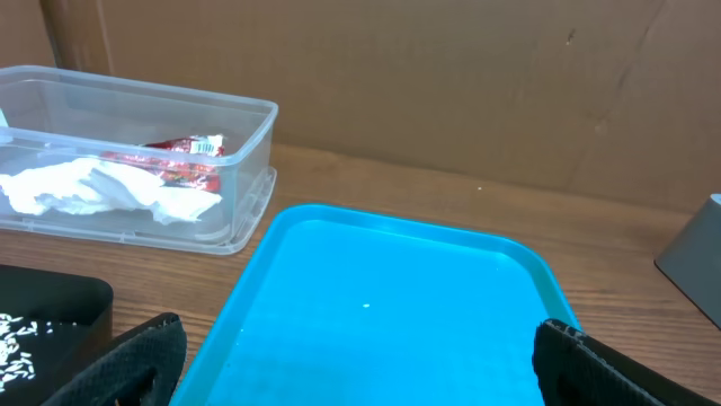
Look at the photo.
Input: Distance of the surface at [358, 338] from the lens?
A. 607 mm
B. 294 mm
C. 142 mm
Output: B
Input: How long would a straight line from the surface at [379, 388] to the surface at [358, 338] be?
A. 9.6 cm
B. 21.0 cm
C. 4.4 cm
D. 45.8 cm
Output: C
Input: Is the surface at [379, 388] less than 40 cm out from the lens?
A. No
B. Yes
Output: B
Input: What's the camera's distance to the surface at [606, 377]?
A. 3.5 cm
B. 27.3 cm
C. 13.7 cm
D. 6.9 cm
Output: D
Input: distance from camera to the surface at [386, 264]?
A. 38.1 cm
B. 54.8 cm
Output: A
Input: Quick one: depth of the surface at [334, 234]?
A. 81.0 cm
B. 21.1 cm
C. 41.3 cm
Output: C
